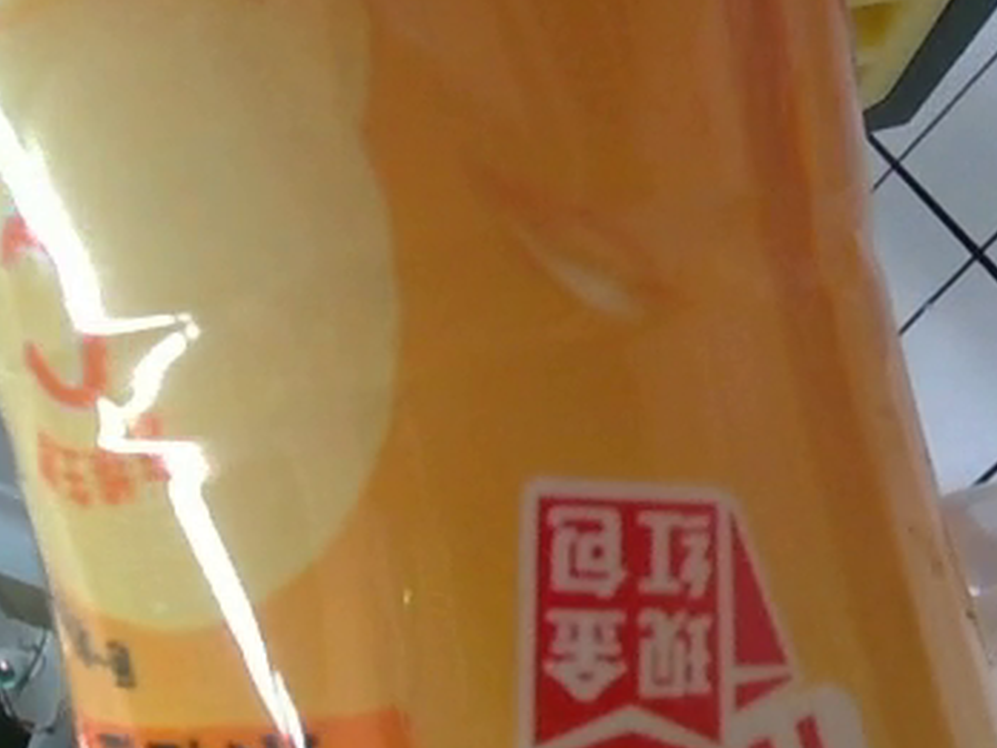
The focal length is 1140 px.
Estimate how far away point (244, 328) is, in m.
0.05
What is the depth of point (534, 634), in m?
0.05
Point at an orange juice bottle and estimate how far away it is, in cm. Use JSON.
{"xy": [388, 176], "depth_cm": 4.6}
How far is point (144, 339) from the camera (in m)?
0.05
